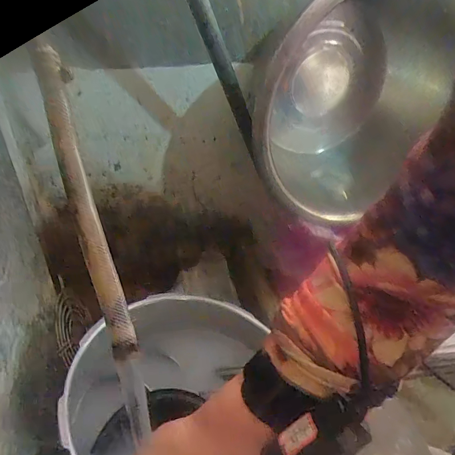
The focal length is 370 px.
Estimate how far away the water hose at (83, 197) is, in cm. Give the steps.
Endpoints: (44, 42), (123, 356)
Real size: about 25.2 cm
Size in the image = sqrt((123 - 44)^2 + (356 - 42)^2) = 324 px
Distance = focal length * real size / size in the image = 370 * 25.2 / 324 = 28.8 cm
